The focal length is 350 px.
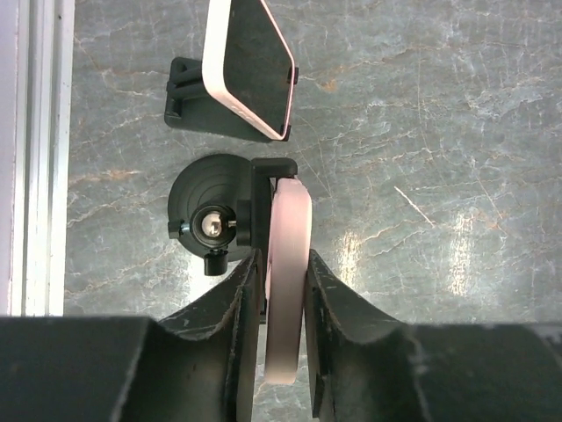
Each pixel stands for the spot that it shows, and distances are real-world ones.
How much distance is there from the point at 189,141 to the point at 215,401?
32.5 cm

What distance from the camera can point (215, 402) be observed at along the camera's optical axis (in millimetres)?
62

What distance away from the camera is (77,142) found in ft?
1.121

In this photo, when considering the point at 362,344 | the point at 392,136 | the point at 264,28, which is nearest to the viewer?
the point at 362,344

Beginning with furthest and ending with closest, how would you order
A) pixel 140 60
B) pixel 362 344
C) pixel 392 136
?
pixel 392 136 → pixel 140 60 → pixel 362 344

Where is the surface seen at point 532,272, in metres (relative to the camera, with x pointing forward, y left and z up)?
(0.424, -0.307, -0.075)

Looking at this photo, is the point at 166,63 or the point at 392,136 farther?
the point at 392,136

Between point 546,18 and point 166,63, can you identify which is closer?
point 166,63

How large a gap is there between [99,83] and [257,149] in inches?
6.68

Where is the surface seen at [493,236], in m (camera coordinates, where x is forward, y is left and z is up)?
(0.413, -0.250, -0.030)

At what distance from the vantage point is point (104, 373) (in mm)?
31

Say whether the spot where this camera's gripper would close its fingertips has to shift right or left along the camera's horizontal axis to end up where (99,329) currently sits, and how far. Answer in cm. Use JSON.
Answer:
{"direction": "left", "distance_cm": 1.7}

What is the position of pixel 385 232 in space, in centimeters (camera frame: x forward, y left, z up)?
(39.3, -11.3, -2.3)

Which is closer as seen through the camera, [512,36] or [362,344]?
[362,344]

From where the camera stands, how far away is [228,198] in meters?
0.346

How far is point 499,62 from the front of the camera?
15.68 inches

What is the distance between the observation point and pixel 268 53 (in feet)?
0.807

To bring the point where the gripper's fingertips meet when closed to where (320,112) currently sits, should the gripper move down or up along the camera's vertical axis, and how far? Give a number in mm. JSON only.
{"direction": "up", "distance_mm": 126}

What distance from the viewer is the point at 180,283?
365mm

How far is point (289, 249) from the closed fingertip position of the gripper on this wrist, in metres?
0.030

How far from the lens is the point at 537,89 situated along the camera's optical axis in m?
0.408

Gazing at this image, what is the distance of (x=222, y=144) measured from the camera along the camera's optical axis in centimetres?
36.1

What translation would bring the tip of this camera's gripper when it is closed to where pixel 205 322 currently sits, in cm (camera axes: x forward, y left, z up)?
(-7.5, 1.6, -0.5)

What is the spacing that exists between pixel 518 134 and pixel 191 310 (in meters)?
0.459

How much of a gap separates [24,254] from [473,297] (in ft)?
1.723

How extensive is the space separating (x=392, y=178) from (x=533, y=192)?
0.185 m
